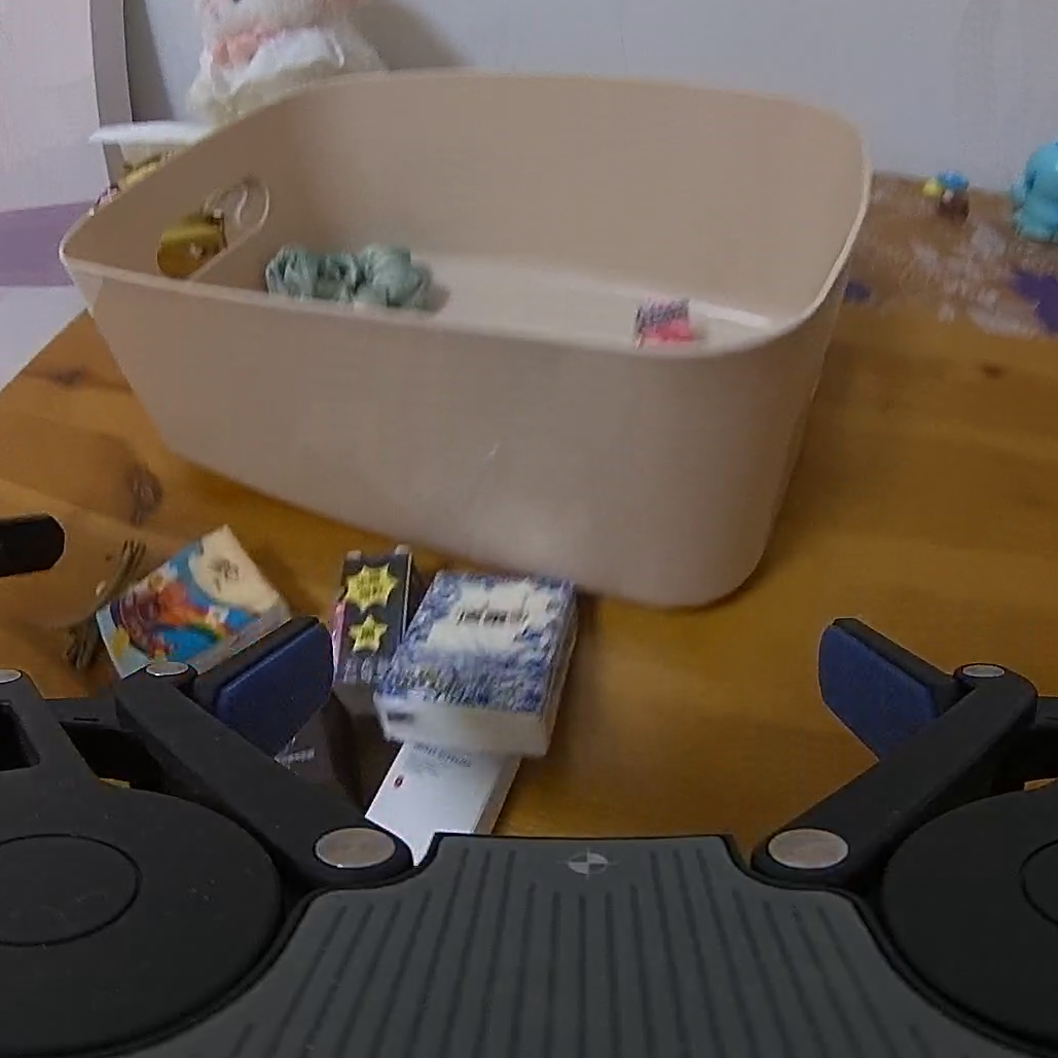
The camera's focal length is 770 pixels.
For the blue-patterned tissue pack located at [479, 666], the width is 4.9 cm.
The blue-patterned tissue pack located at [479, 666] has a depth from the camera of 20.7 cm.
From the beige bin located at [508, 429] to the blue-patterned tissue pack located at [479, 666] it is 6.7 cm.
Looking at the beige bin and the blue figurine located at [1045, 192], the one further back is the blue figurine.
